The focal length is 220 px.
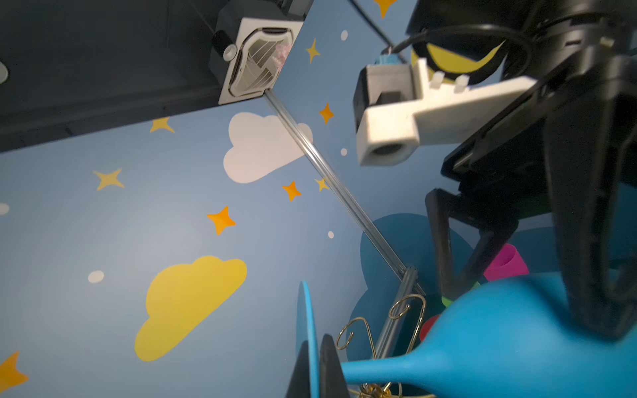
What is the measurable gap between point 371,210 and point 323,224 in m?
0.214

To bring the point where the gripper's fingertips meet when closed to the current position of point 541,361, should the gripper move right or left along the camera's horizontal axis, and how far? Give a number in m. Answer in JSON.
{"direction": "right", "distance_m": 0.089}

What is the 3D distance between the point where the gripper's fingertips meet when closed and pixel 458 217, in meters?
0.144

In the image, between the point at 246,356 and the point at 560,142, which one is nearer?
the point at 560,142

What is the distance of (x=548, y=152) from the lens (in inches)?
3.80

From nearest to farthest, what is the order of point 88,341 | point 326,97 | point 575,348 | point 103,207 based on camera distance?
point 575,348
point 88,341
point 103,207
point 326,97

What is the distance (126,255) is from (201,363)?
9.39 inches

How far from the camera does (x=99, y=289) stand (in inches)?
15.19

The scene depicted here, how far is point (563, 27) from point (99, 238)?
24.28 inches

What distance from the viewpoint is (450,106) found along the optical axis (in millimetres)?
118

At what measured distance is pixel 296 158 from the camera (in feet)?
2.506

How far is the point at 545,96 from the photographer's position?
0.103 m

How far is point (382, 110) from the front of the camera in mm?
121

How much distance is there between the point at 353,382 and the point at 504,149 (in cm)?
13.6

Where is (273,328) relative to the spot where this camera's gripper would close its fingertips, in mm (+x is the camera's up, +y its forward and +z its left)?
(-198, 435, 98)

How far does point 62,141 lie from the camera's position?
0.424m

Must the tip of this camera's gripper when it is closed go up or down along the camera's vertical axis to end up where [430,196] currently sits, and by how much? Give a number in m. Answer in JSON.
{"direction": "up", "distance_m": 0.065}

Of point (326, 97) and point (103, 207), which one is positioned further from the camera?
point (326, 97)

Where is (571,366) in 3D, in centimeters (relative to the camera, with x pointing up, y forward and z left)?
(-5.3, 8.4, -9.7)

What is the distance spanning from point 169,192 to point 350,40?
0.606m

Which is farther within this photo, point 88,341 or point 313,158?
point 313,158

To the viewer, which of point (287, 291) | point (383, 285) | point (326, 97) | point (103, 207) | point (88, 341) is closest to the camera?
point (88, 341)

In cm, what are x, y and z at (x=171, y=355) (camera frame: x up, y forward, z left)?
(-23.8, 41.1, 26.3)

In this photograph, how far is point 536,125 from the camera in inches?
4.15

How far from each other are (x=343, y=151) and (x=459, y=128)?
668 mm

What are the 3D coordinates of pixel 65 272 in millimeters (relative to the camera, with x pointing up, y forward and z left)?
(-85, 369, 412)

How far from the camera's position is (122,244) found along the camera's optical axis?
42.3 cm
